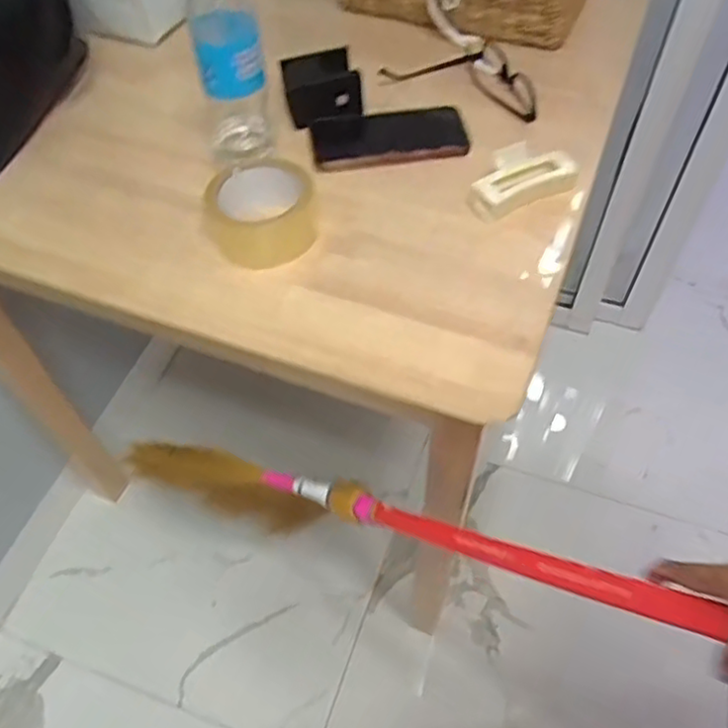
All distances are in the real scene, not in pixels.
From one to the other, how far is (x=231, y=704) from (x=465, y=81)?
0.99 metres

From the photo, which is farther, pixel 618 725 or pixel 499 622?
pixel 499 622

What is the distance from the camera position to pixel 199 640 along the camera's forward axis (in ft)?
3.78

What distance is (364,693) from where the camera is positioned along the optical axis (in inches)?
43.25

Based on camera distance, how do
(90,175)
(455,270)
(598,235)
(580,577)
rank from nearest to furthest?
(580,577) < (455,270) < (90,175) < (598,235)

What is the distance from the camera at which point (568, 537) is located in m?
1.27

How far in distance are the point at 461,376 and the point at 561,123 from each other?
15.08 inches

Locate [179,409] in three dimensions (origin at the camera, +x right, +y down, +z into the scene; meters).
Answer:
(-0.364, 0.091, 1.320)

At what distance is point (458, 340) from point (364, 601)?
75.4cm

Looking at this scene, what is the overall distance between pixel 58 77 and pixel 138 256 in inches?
10.30

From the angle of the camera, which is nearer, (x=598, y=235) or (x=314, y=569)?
(x=314, y=569)

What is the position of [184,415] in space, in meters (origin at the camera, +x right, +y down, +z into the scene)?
(-0.356, 0.103, 1.326)

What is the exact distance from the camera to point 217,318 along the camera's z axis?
22.84 inches

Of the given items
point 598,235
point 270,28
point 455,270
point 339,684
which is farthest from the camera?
point 598,235

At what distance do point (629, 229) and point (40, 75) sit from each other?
1110 millimetres

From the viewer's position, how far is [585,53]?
32.76 inches

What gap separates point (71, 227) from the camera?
64.9 centimetres

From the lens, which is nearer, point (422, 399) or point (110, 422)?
point (422, 399)

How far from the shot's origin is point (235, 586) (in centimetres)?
119.2

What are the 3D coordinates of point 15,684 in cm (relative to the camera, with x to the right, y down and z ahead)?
(-57.6, 53.0, 110.5)

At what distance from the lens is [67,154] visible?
716mm

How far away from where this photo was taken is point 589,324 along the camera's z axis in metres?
1.54

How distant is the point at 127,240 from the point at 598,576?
1.668 feet
